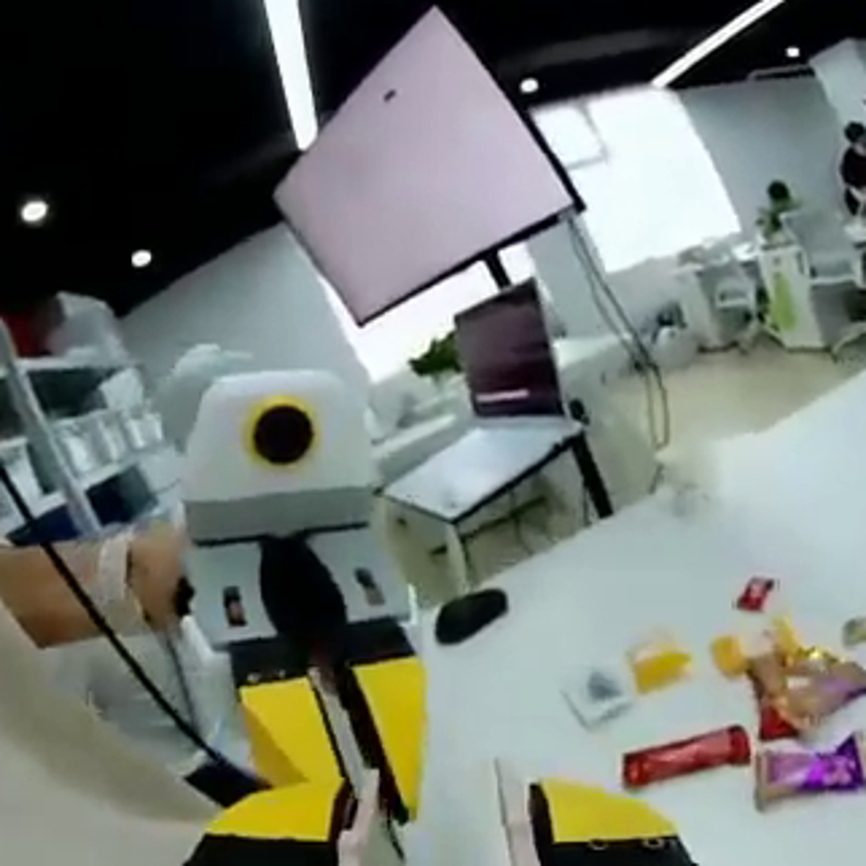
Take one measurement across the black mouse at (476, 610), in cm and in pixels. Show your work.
Real span ~ 9.2 cm
Edges: (436, 631), (503, 597)
Apparent span = sqrt((503 - 436)**2 + (631 - 597)**2) = 75 px
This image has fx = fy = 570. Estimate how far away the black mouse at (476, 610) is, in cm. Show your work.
Depth = focal length * real span / apparent span = 570 * 9.2 / 75 = 69.9 cm
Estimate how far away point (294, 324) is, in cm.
441.5
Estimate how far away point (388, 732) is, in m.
0.146
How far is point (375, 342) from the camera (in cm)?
448.0
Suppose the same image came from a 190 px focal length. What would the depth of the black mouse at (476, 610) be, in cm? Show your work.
Depth = focal length * real span / apparent span = 190 * 9.2 / 75 = 23.3 cm
